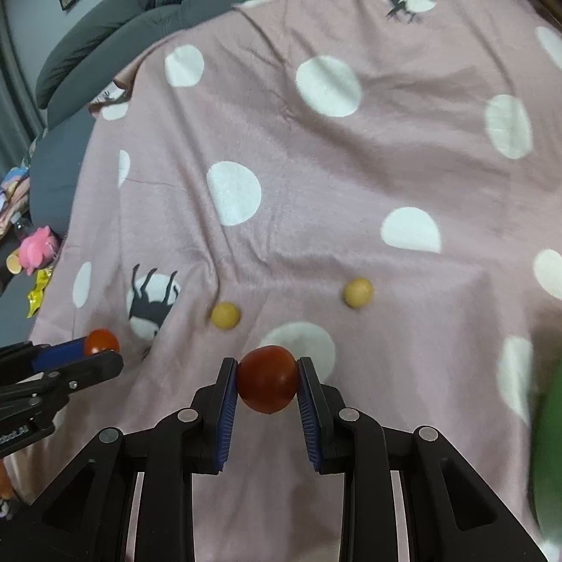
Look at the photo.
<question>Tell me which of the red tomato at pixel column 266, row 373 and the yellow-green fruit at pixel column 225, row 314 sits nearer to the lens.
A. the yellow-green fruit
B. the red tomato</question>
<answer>B. the red tomato</answer>
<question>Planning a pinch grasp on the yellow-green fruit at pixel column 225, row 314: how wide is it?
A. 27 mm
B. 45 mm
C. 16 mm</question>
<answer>A. 27 mm</answer>
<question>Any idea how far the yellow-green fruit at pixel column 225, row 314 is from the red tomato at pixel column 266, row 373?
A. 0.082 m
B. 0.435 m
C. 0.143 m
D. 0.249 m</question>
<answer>C. 0.143 m</answer>
